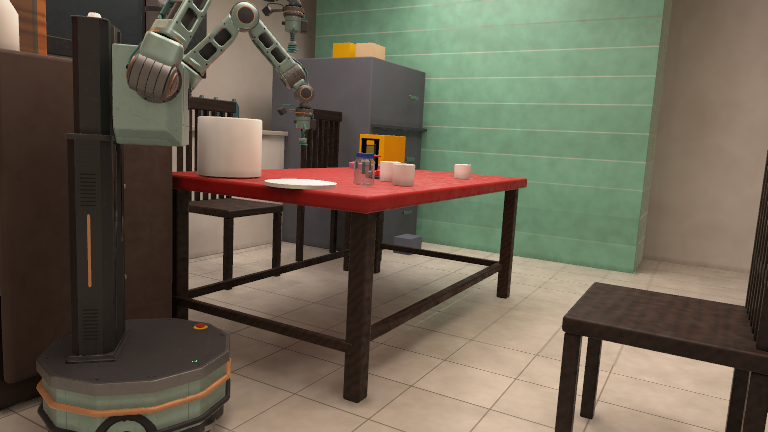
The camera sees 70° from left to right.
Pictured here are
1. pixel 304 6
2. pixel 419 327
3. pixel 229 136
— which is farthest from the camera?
pixel 304 6

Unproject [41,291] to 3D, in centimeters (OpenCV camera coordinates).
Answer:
(-113.8, 25.1, 183.3)

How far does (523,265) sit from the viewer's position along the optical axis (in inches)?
177.04

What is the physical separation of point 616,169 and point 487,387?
111.84 inches

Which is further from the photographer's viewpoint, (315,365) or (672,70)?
(672,70)

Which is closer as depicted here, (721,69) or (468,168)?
(468,168)

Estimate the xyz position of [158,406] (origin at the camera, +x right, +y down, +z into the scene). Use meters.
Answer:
(-0.632, 0.534, 1.548)

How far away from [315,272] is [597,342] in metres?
2.324

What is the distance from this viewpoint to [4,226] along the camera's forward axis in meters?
1.715

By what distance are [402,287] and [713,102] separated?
319.5 cm

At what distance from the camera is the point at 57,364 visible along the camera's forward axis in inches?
62.83

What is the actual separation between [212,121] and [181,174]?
0.980 feet

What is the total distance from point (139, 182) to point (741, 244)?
471.2 centimetres

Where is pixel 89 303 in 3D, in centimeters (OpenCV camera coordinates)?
(-85.7, 25.4, 160.5)

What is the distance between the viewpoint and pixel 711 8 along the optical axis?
460.9cm

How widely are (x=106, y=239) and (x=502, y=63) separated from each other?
3919 millimetres

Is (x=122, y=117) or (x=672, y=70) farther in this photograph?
(x=672, y=70)

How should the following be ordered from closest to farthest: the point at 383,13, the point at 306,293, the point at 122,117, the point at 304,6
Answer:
the point at 122,117
the point at 306,293
the point at 383,13
the point at 304,6

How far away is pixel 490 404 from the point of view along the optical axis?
204.1cm

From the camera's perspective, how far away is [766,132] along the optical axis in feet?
14.753

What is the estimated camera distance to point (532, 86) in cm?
466.7

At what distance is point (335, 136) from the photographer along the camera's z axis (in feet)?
14.605

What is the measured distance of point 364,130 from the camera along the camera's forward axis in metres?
4.429
